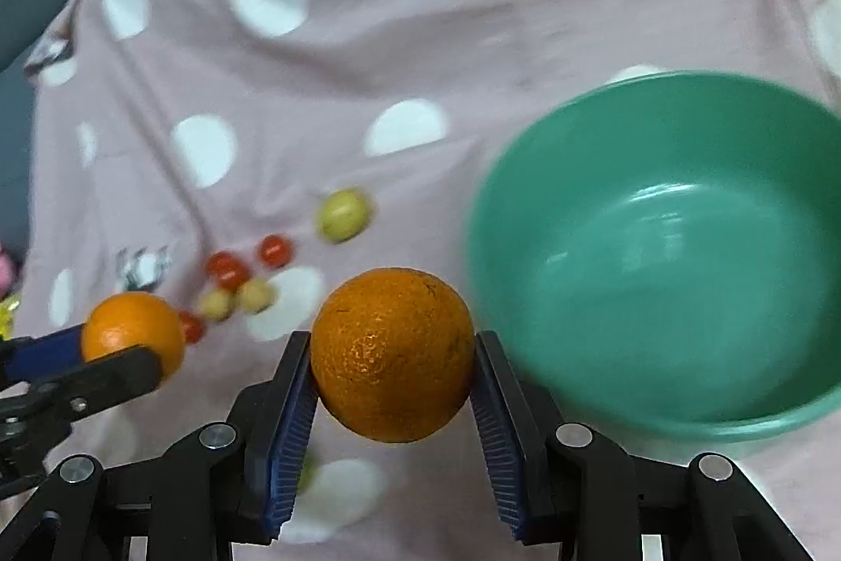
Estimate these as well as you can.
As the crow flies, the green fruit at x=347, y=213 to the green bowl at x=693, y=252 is 0.25 m.
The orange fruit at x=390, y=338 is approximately 0.04 m in width.
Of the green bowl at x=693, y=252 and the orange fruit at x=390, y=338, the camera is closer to the orange fruit.
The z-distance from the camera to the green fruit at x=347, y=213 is 0.37 m.
